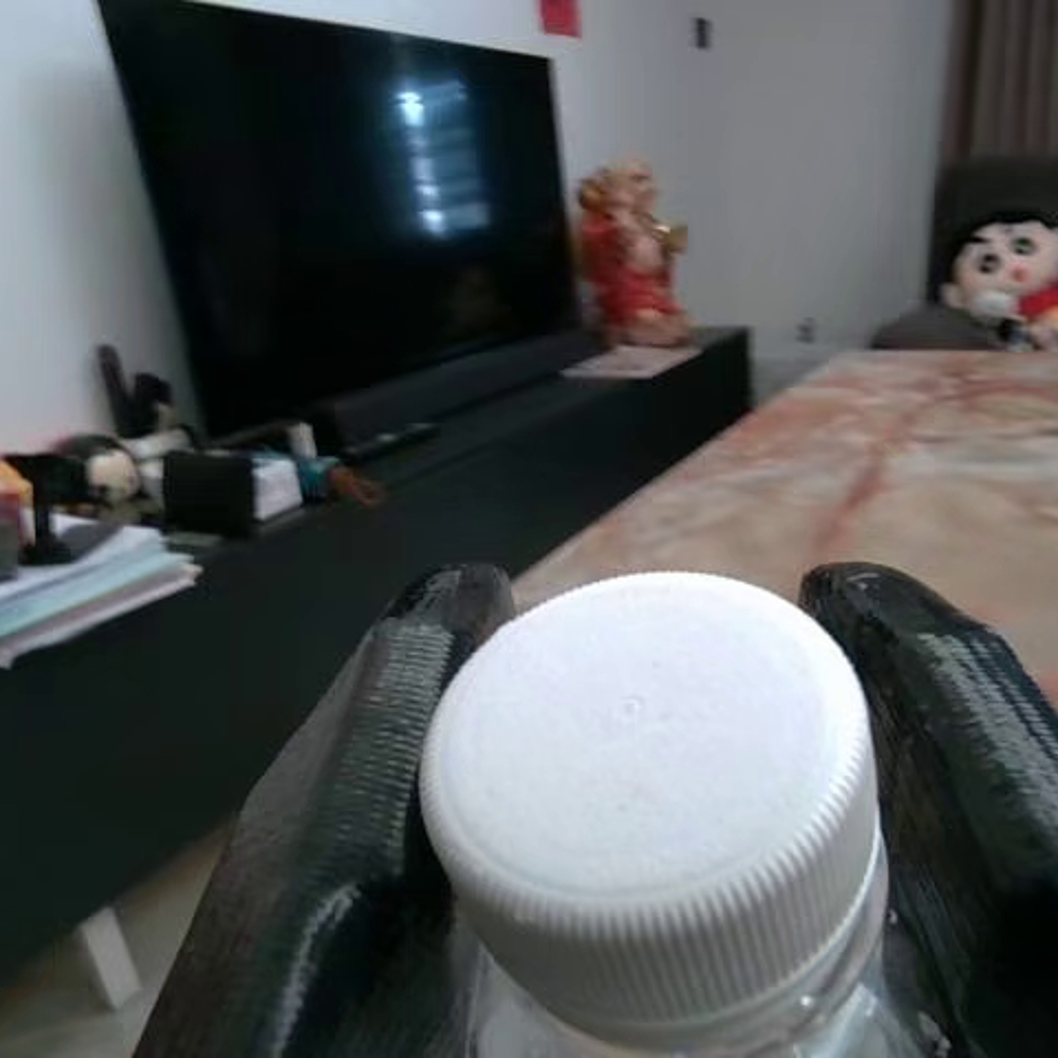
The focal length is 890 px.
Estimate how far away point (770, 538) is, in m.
0.522
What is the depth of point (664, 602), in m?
0.074
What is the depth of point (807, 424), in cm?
74.9
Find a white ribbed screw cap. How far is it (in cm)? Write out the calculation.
Location: (649, 772)
Edges: (569, 593), (757, 1013)
Apparent size = √((757 - 569)² + (1013 - 593)²) = 460 px
True size ≈ 3.4 cm
Depth = focal length × true size / apparent size = 890 × 3.4 / 460 = 6.6 cm
